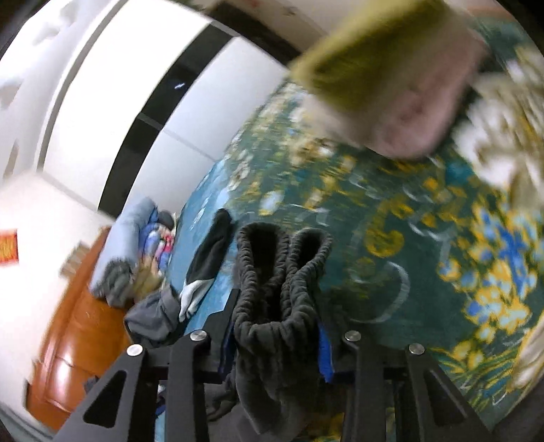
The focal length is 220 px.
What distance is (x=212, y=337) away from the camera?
2.95 inches

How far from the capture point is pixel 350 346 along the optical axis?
66 millimetres

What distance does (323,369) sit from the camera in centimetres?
6.3

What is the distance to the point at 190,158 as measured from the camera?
174.0cm

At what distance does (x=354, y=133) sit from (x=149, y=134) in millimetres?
1875

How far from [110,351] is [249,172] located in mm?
1207

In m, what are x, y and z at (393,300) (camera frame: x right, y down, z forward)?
(0.105, 0.066, 0.156)

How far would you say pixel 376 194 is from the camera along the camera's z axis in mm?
226

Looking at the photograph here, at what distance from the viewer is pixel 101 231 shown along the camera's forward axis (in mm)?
1553

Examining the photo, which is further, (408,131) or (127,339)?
(127,339)

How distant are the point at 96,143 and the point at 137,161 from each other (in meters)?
0.501

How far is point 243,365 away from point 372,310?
133 mm

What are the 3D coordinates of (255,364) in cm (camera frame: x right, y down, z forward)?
(-0.8, 6.7, 8.6)

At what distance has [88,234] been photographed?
4.782ft

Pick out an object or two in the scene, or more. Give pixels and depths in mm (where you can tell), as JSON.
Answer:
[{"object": "wooden cabinet", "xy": [74, 342]}, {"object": "elastic waistband", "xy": [279, 270]}, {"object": "white wardrobe", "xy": [163, 94], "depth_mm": 1415}]

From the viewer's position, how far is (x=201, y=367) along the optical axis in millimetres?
60

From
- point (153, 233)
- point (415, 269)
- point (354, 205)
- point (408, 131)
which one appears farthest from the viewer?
point (153, 233)

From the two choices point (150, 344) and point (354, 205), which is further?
point (150, 344)
